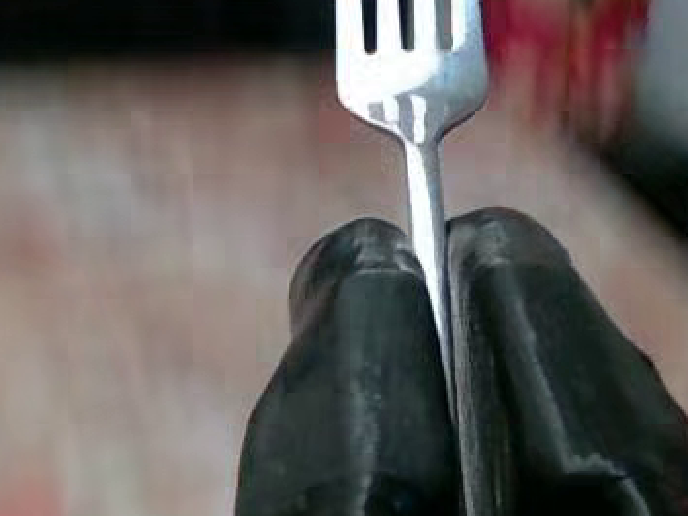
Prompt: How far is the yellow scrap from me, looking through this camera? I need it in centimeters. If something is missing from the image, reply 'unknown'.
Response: unknown

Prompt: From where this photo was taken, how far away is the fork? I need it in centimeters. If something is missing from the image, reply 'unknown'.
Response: 11.4 cm

